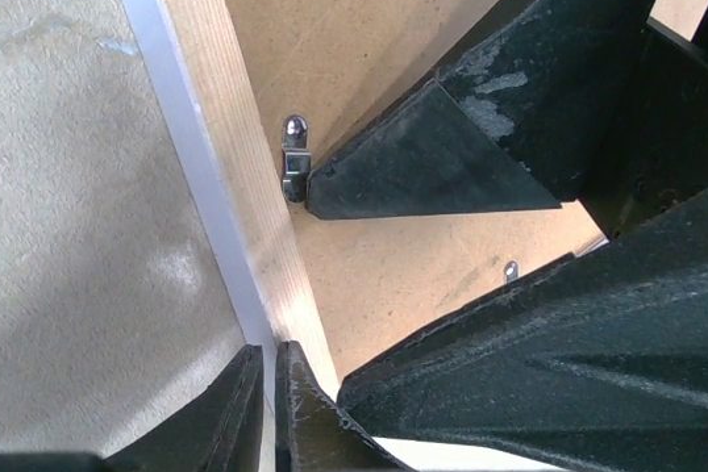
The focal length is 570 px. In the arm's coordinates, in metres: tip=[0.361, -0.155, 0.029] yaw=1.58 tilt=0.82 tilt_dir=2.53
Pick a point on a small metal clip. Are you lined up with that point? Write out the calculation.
Small metal clip: pixel (294, 145)
Where the gripper would land, going straight down: (270, 354)
Error right in the image ≈ 0.010 m
Error up in the image ≈ 0.054 m
Image right, in the arm's axes = (cos(yaw), sin(yaw)) = (cos(1.58), sin(1.58)) = (-0.009, 1.000)
Image up, in the arm's axes = (-sin(yaw), cos(yaw)) = (-1.000, -0.009)
Move = error right · image right + error up · image up = 0.010 · (-0.009, 1.000) + 0.054 · (-1.000, -0.009) = (-0.054, 0.010) m
Goal = tip + move = (0.361, -0.155) + (-0.054, 0.010) = (0.307, -0.145) m
Distance to move = √((-0.054)² + 0.010²) = 0.055 m
Lined up (within 0.02 m)? 0.055 ≥ 0.02, so no
